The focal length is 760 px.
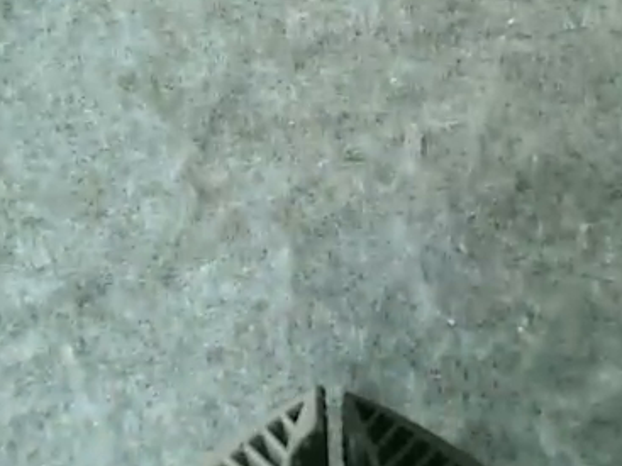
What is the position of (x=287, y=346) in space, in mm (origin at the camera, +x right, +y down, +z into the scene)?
(-5, 23, 155)

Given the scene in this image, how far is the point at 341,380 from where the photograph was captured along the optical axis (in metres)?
0.151

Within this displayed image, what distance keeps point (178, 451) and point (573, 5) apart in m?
0.128

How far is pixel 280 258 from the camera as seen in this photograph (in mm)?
161

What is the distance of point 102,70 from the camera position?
0.598 ft

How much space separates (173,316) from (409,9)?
0.086m

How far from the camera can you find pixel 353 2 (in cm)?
17.9

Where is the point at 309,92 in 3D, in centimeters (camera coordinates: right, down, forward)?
(0.0, -3.1, 17.3)

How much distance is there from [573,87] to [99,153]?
10.5 centimetres

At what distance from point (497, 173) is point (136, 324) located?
0.082 metres

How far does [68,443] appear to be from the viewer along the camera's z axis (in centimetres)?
15.5

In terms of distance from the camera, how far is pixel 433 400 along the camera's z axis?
147 millimetres

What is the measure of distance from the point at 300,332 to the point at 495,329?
0.039m

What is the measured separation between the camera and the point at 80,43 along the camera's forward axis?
18.6cm

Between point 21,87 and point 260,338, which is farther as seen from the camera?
point 21,87

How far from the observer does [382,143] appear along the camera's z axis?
0.546 ft

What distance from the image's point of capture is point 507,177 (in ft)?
0.524

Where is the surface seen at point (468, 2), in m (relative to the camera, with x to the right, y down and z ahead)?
(0.036, -0.052, 0.175)

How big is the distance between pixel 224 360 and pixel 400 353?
1.40 inches
